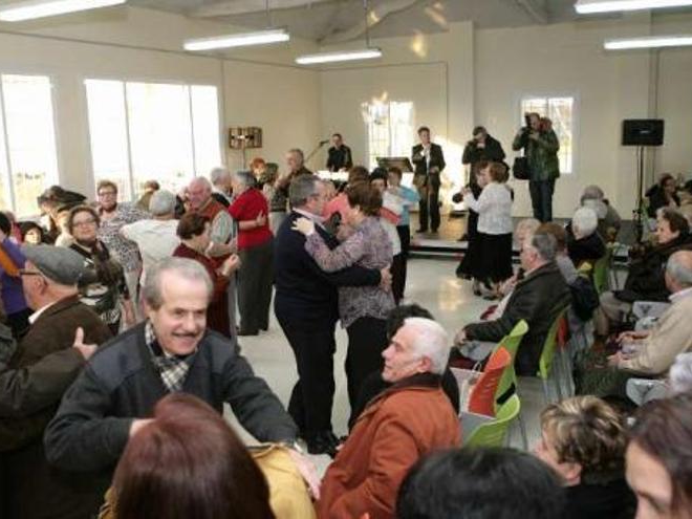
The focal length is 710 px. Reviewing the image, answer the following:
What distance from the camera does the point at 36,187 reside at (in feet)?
28.5

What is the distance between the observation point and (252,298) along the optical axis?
6.41 metres

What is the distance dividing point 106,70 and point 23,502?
26.9ft

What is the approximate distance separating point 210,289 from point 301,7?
39.3 feet

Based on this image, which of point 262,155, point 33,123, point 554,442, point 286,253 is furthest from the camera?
point 262,155

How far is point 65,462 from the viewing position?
1746 mm

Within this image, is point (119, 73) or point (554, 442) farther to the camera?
point (119, 73)

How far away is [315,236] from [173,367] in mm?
1928

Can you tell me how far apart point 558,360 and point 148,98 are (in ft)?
24.8

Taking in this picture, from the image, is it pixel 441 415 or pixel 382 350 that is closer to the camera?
pixel 441 415

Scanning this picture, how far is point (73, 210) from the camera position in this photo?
4302 millimetres

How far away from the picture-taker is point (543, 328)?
4.13 metres

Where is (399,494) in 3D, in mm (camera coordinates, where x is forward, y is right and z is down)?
(1187, 90, 393)

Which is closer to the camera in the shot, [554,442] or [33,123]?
[554,442]

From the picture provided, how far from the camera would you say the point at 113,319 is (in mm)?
3735

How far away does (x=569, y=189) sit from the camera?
13203mm

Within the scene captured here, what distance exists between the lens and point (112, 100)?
31.9ft

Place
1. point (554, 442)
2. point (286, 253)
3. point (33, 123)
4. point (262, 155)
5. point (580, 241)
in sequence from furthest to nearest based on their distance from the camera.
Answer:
point (262, 155)
point (33, 123)
point (580, 241)
point (286, 253)
point (554, 442)

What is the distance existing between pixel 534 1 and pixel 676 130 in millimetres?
3347

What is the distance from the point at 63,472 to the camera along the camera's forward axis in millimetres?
2071

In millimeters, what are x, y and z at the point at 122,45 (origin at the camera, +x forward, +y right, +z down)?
(9638, -3085, -2947)

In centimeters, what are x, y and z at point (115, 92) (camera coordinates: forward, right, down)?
(974, -321, -232)

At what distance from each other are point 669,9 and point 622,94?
150cm
